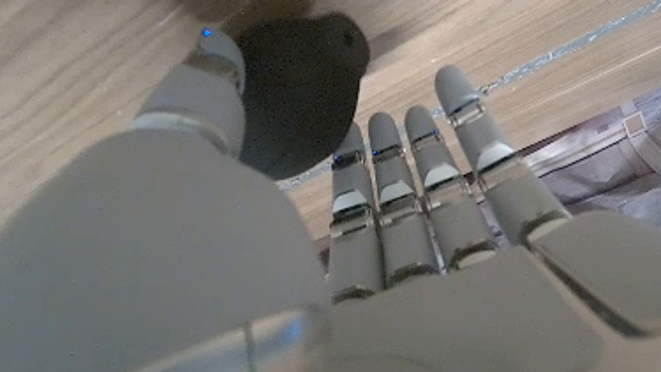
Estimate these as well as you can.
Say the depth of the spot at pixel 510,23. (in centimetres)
20.5 cm
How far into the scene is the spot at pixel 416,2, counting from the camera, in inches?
6.7 in
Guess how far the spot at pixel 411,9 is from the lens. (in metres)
0.172 m
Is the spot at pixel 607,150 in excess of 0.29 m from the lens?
yep
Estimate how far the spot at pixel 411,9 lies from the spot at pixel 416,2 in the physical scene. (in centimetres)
0.4 cm
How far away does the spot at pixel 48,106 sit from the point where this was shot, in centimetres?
16.9 cm
